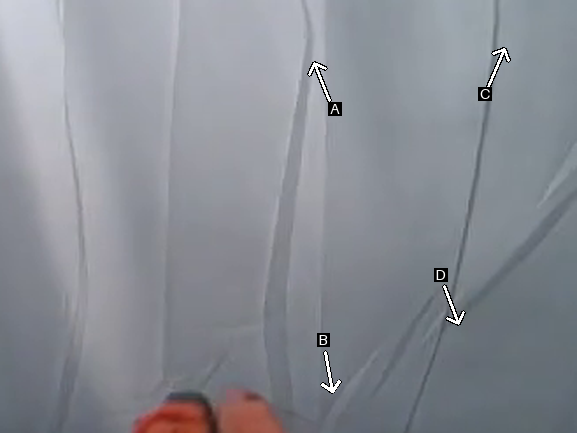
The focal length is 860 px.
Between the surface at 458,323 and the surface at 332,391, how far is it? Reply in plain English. roughly 13.6 centimetres
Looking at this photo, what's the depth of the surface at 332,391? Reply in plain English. I'd estimate 83.5 centimetres.
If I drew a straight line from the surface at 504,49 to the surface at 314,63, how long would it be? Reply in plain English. Roughly 17.3 centimetres.
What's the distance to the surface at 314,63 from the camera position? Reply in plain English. Roughly 80.7 centimetres from the viewpoint.
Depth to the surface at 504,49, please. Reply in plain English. About 82.0 centimetres.
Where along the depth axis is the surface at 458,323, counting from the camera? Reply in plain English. About 83.8 centimetres from the camera.
